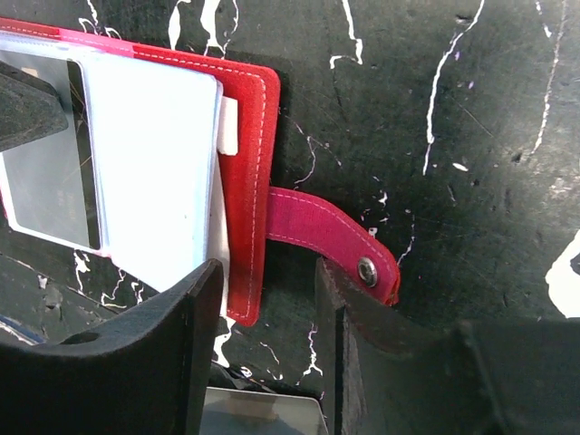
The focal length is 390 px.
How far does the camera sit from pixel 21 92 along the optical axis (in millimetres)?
139

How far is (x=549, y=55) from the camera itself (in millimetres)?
99

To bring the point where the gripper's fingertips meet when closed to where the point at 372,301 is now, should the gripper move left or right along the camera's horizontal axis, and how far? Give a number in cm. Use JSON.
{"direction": "right", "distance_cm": 3.0}

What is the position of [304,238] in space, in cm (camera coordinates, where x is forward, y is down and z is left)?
(14.4, 0.8, -0.5)

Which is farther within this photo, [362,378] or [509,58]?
[509,58]

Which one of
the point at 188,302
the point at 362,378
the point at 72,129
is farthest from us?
the point at 72,129

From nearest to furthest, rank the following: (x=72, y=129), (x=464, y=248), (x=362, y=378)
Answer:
(x=362, y=378) → (x=464, y=248) → (x=72, y=129)

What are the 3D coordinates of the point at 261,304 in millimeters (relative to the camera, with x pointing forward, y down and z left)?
(174, 38, 13)

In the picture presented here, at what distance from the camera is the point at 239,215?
14.3cm

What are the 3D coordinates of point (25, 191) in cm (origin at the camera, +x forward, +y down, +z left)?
(19.0, -1.3, 12.9)

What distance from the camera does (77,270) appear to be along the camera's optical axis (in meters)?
0.221

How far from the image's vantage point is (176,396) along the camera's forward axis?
0.289 ft

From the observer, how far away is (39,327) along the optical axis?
0.886 ft

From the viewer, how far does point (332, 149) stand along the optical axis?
0.132 m

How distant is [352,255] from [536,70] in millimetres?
75

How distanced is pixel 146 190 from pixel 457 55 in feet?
0.381

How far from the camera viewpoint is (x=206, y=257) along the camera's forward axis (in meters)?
0.152

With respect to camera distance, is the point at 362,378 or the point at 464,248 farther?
the point at 464,248

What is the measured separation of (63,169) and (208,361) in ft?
0.369

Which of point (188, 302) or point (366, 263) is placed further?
point (366, 263)

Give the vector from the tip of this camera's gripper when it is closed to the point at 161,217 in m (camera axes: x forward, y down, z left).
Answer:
(0.004, -0.019, 0.041)

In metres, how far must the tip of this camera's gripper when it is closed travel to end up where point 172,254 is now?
0.039

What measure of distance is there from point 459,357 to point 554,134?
0.307 feet

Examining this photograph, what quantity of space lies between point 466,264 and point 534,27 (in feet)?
0.231

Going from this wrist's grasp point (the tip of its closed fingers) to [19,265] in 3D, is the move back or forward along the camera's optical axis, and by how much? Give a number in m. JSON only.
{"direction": "forward", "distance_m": 0.098}

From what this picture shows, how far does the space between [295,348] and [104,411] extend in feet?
0.418

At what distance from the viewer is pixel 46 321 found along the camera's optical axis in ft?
0.859
